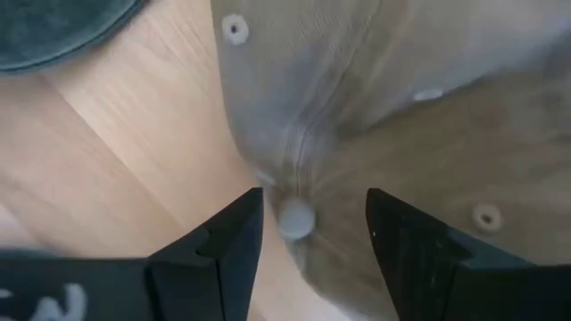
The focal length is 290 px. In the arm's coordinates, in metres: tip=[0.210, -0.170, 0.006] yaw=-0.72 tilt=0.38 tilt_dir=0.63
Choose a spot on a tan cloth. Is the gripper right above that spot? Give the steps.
Tan cloth: pixel (402, 116)
Where the gripper would land: (304, 205)
Error right in the image ≈ 0.041 m
Error up in the image ≈ 0.038 m
Image right, in the arm's axes = (cos(yaw), sin(yaw)) = (cos(-0.72), sin(-0.72)) = (0.752, -0.659)
Image up, in the arm's axes = (-sin(yaw), cos(yaw)) = (0.659, 0.752)
Move = error right × image right + error up × image up = 0.041 × (0.752, -0.659) + 0.038 × (0.659, 0.752) = (0.056, 0.002) m
Target = tip + move = (0.210, -0.170) + (0.056, 0.002) = (0.266, -0.168) m
Distance to move = √(0.056² + 0.002²) = 0.056 m
Lined up (within 0.02 m)? 0.056 ≥ 0.02, so no
